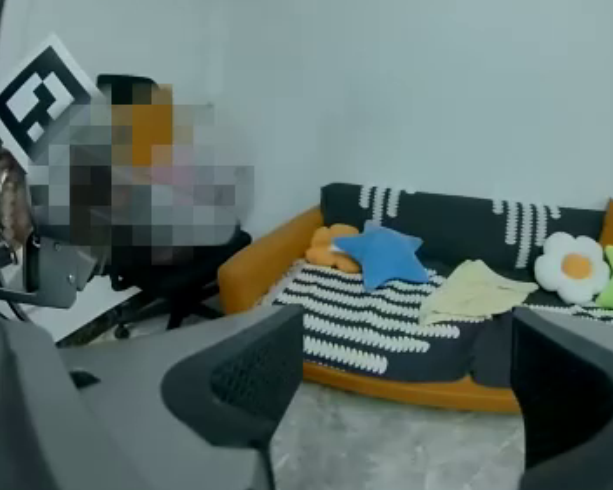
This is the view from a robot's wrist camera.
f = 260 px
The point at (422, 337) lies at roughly 68.1 centimeters from the camera.
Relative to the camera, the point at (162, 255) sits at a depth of 98.5 centimeters.
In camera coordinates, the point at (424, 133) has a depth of 95.5 centimeters.
